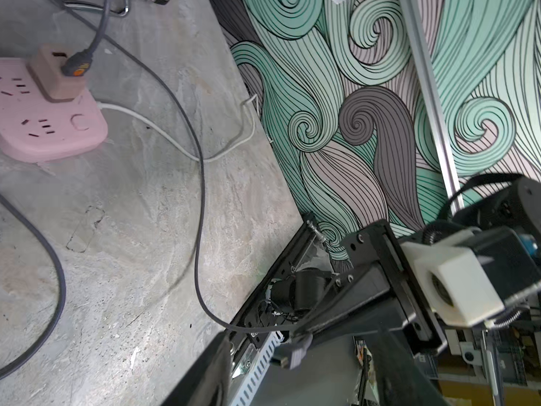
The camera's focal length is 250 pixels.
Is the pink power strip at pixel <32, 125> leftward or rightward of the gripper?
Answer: left
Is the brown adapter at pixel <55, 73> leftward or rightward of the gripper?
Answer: left
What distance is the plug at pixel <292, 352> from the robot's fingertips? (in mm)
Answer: 78 mm
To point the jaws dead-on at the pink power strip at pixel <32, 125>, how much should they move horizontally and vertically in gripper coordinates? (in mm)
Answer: left 285 mm and up 35 mm
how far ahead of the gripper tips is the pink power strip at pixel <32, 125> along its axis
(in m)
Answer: 0.202 m
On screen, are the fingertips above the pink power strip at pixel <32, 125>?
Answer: no
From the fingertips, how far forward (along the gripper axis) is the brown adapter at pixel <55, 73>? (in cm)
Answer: 21.4 cm
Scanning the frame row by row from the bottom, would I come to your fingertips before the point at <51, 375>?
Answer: no
